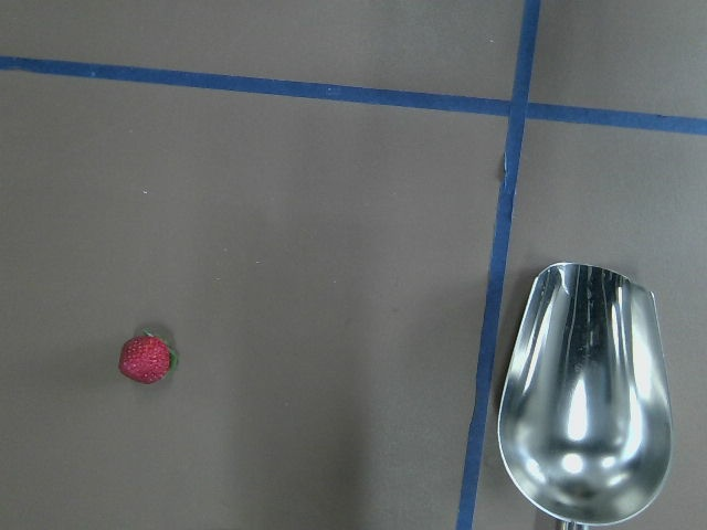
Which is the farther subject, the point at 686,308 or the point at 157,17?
the point at 157,17

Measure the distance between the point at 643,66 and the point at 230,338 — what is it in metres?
0.32

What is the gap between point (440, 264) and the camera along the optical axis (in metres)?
0.33

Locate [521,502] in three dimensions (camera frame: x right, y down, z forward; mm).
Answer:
(108, 155, 329)

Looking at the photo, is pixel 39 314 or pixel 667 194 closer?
pixel 667 194

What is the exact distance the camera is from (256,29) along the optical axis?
0.34 meters

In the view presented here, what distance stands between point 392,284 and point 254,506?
0.18 meters

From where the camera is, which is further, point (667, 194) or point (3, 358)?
point (3, 358)

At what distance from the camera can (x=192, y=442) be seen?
1.141 ft

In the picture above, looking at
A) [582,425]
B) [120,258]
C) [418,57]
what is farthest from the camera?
[120,258]

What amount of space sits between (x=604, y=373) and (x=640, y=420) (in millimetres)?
33

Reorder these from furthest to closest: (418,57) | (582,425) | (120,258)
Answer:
1. (120,258)
2. (418,57)
3. (582,425)

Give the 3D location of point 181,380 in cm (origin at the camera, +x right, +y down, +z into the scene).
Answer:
(-11.8, 8.0, 34.8)

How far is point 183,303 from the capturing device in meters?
0.35

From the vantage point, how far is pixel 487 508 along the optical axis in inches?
13.02

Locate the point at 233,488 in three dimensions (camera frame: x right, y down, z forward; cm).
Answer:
(-8.2, 15.3, 34.6)

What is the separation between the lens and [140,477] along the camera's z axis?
0.35 meters

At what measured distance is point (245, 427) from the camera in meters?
0.34

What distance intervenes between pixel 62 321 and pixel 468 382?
28.0 centimetres

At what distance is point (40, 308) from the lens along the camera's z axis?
35.6 centimetres

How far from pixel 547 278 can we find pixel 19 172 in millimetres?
362

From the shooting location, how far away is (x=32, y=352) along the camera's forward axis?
14.05 inches

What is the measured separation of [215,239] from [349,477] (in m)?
0.18
